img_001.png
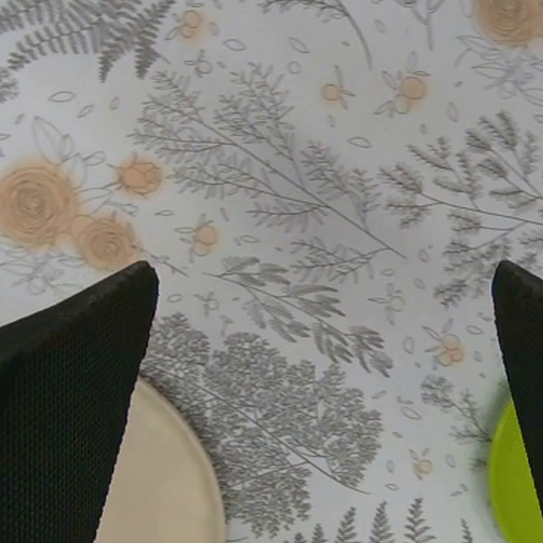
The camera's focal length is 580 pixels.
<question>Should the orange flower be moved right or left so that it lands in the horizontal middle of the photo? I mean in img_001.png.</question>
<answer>right</answer>
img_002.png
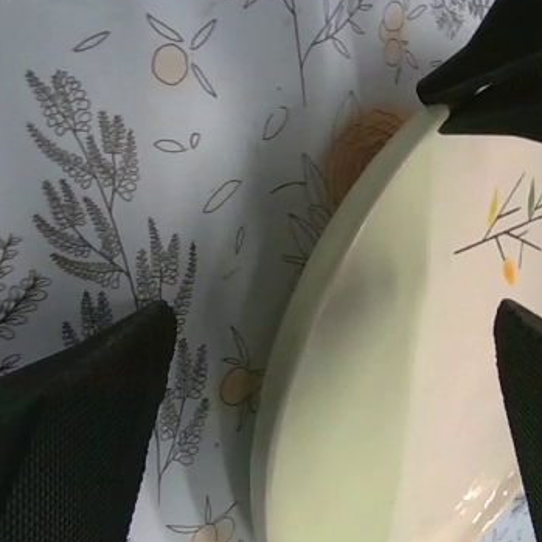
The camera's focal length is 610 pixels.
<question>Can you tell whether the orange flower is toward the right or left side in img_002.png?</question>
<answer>right</answer>
